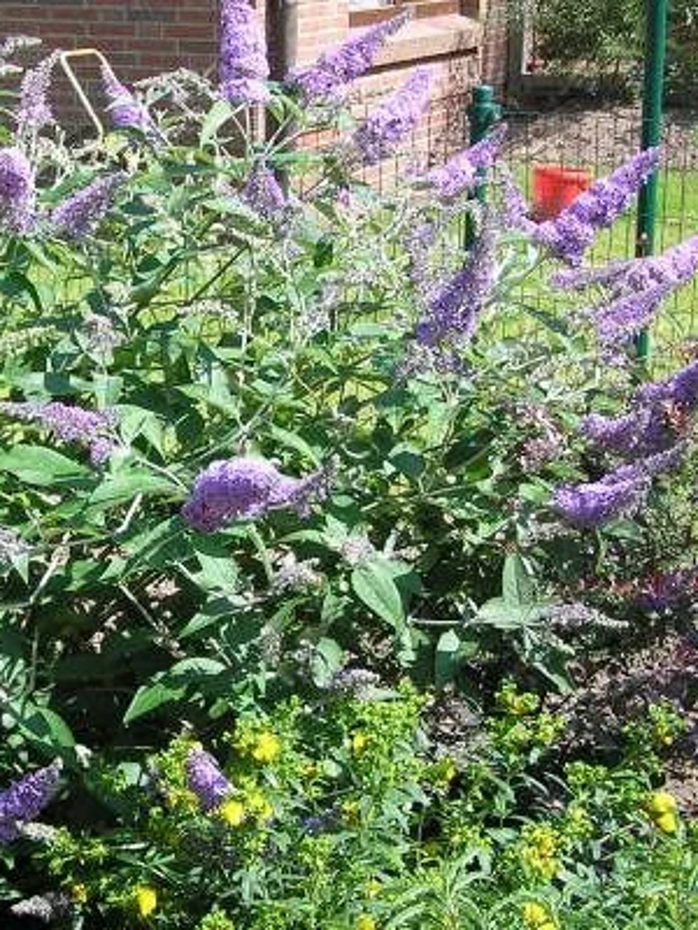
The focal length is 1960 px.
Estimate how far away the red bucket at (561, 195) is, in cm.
882.8
